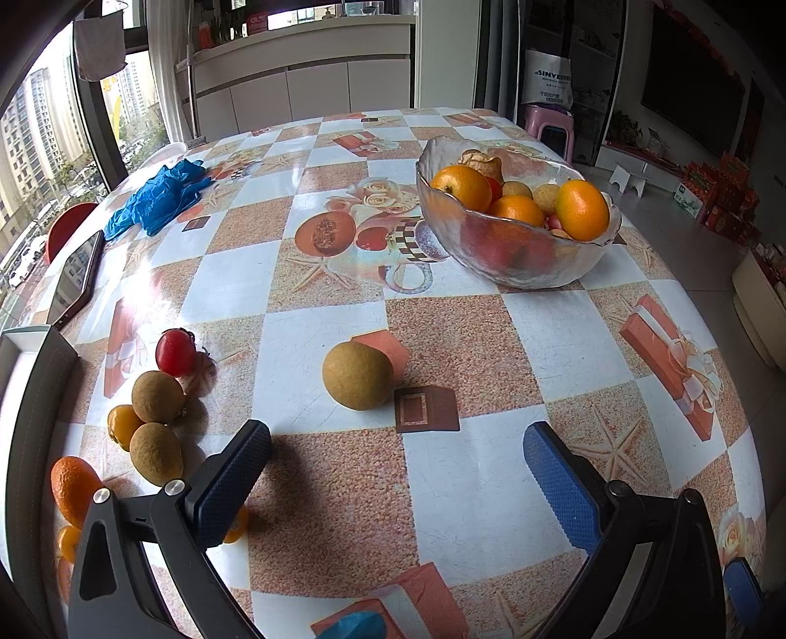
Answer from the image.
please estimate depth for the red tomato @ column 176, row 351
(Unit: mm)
I'd say 115 mm.
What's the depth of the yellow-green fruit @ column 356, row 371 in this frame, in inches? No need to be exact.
It's 4 in away.
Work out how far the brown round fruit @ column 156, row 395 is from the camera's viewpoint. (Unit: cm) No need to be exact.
Somewhere near 10 cm.
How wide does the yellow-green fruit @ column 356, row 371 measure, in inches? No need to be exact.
Around 1 in, I'd say.
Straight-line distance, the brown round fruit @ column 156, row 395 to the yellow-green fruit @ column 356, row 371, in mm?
Roughly 90 mm in a straight line.
